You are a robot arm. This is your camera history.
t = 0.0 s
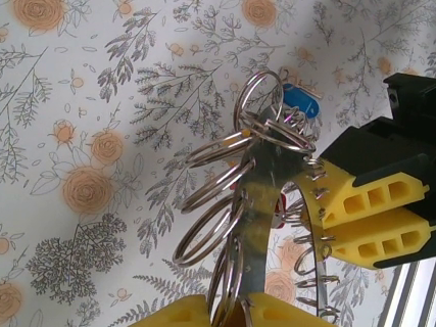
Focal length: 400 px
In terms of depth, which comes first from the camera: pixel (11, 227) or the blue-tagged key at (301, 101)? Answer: Pixel (11, 227).
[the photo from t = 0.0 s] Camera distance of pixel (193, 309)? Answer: 3.2 in.
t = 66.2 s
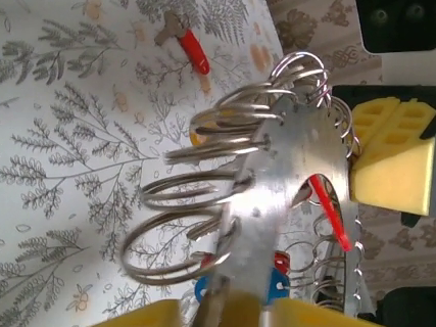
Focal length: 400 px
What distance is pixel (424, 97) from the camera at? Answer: 7.6 in.
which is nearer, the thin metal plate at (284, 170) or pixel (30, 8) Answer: The thin metal plate at (284, 170).
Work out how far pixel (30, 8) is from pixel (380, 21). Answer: 7.4 in.
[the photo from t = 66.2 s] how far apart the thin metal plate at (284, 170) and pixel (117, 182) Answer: 6.3 in.
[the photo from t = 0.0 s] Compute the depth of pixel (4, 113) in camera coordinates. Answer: 13.2 in.
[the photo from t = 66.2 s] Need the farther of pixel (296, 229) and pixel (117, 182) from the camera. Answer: Pixel (296, 229).
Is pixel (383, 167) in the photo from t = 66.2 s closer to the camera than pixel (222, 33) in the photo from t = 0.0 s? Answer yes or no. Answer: Yes.
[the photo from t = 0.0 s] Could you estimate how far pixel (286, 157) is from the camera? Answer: 5.0 in.
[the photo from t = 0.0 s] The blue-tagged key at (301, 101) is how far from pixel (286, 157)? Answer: 11.5 in.
